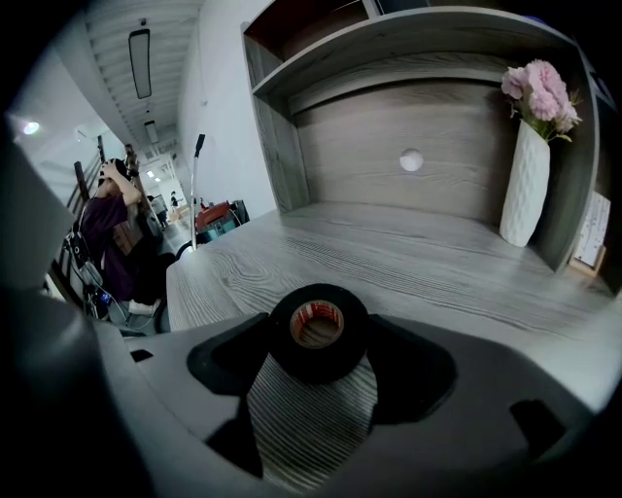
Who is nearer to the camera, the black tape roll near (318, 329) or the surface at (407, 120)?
The black tape roll near (318, 329).
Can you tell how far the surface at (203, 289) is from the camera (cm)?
Roughly 18.2cm.
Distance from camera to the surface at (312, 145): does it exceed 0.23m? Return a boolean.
True
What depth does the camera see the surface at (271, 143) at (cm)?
Roughly 33.0cm.
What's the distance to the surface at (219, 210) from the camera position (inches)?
Roughly 37.0in.
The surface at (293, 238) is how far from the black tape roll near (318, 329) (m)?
Roughly 0.183m.
